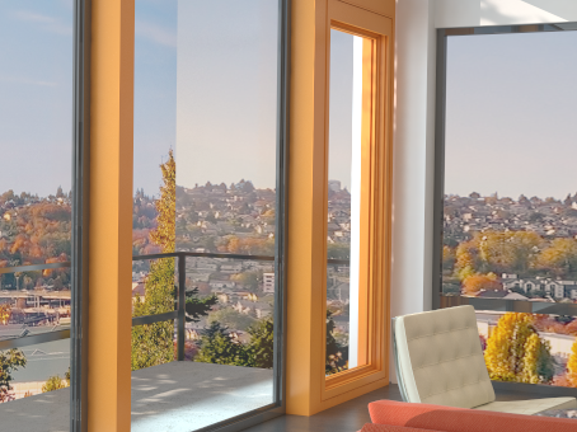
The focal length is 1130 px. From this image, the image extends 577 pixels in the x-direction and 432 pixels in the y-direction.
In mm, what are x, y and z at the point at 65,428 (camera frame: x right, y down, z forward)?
(-1025, 981, 5253)

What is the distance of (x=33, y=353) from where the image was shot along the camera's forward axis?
5048mm

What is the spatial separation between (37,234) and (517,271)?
3957 millimetres

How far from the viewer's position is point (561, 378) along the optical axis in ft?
25.5

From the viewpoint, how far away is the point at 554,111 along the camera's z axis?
7.74 m

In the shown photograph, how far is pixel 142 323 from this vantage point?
5.76 meters

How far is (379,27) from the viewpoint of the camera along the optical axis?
25.6ft

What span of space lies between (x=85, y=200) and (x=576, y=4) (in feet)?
12.9

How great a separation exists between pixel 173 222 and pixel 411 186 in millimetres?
2556

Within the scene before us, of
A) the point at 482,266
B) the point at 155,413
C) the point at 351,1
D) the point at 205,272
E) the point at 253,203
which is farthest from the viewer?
the point at 482,266

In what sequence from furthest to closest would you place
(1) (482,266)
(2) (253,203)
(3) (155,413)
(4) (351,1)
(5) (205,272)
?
(1) (482,266), (4) (351,1), (2) (253,203), (5) (205,272), (3) (155,413)

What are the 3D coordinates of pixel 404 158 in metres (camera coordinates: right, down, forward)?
(0.84, -0.42, 8.06)

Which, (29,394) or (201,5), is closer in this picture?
(29,394)

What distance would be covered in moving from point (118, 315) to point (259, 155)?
5.96ft

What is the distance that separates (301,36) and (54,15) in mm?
2187

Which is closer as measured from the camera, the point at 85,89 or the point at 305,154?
the point at 85,89

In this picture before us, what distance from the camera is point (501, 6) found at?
7.83 metres

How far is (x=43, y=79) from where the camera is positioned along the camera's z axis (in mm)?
5057

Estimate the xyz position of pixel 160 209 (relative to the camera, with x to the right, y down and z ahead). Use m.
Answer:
(-0.66, -0.04, 5.87)

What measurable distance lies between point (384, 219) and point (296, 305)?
1.27 m

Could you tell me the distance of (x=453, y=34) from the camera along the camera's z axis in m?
8.06

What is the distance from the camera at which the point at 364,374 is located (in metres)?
7.80

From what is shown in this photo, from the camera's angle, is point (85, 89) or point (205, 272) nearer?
point (85, 89)
